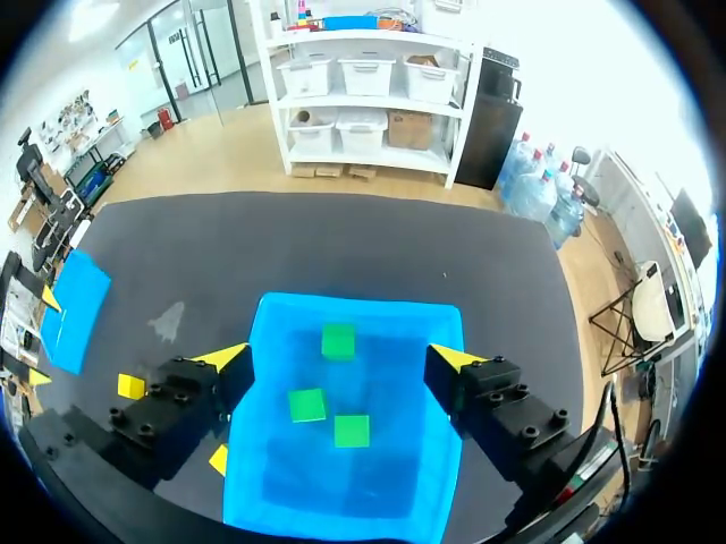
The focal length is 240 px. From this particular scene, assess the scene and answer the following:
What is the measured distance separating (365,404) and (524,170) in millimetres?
1451

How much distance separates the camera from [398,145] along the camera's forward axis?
1.391 metres

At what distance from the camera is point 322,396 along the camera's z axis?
183 mm

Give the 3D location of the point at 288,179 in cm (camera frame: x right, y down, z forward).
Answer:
(-41.3, -58.7, 154.4)

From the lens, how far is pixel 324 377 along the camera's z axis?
0.709 feet

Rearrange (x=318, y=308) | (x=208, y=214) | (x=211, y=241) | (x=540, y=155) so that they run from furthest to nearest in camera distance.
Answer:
(x=540, y=155) → (x=208, y=214) → (x=211, y=241) → (x=318, y=308)

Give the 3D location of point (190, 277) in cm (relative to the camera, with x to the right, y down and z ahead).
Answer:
(-23.2, 1.8, 29.6)

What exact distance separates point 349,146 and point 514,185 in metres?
1.038

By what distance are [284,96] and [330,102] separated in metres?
0.326

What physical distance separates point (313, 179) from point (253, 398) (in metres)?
1.524

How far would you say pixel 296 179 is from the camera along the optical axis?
1.535 meters

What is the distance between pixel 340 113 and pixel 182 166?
68.46 inches

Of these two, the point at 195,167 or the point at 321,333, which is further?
the point at 195,167

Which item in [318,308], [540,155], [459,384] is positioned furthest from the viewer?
[540,155]

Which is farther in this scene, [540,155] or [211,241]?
[540,155]

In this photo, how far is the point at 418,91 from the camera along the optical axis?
978 millimetres

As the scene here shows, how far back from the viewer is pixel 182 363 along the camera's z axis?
0.071 metres

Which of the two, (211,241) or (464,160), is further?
(464,160)

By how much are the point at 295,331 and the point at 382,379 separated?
101 mm

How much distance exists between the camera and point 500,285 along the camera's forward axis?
0.868 ft

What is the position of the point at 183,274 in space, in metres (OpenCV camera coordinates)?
(-0.249, 0.015, 0.299)

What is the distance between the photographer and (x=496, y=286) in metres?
0.264

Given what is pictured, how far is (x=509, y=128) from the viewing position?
1011 mm
